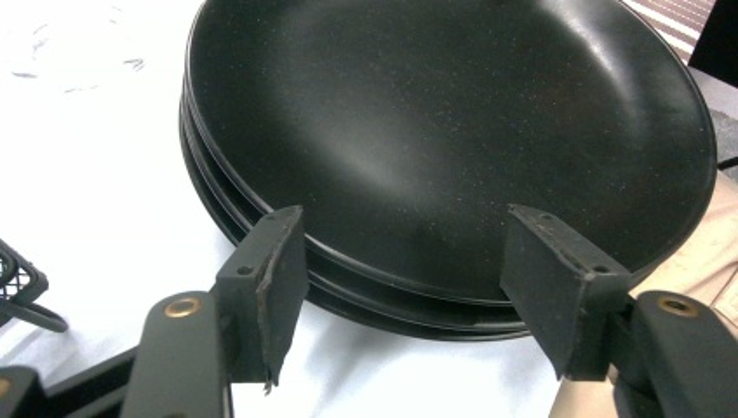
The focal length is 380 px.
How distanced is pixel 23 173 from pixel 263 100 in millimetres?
104

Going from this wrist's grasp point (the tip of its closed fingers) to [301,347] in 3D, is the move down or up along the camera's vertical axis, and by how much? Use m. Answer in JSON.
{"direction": "down", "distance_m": 0.042}

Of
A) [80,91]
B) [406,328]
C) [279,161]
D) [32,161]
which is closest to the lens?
[406,328]

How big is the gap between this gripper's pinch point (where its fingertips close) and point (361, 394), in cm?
6.0

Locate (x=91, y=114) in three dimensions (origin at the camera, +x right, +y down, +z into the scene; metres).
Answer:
(-0.127, -0.043, 0.170)

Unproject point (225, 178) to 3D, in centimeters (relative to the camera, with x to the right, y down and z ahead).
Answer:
(-4.4, -0.9, 11.5)

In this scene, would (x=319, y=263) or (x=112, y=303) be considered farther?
(x=112, y=303)

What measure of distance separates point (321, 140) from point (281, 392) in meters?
0.090

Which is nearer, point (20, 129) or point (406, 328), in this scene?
point (406, 328)

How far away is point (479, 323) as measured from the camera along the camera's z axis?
10.0 cm

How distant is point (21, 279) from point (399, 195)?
0.116 metres

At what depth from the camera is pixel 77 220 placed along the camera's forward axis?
5.72 inches

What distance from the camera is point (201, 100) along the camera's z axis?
124 millimetres

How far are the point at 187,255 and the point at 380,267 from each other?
3.37 inches

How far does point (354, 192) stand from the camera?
0.421 feet

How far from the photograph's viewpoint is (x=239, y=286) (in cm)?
6.8

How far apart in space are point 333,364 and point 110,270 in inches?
3.50

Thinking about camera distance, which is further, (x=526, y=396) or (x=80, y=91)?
(x=80, y=91)

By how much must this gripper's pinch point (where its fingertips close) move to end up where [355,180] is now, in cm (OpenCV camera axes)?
(-1.4, -1.8, 2.0)

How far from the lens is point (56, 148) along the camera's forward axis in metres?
0.159

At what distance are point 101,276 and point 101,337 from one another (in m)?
0.022

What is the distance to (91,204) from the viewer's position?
0.149m

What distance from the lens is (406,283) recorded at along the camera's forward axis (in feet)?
0.323

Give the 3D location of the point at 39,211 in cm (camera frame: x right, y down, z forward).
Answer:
(-12.8, 0.1, 14.5)

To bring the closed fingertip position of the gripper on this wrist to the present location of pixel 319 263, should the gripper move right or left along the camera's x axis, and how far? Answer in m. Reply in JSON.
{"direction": "left", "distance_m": 0.023}

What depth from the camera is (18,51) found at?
179 millimetres

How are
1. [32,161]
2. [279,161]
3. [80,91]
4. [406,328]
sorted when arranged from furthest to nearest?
[80,91], [32,161], [279,161], [406,328]
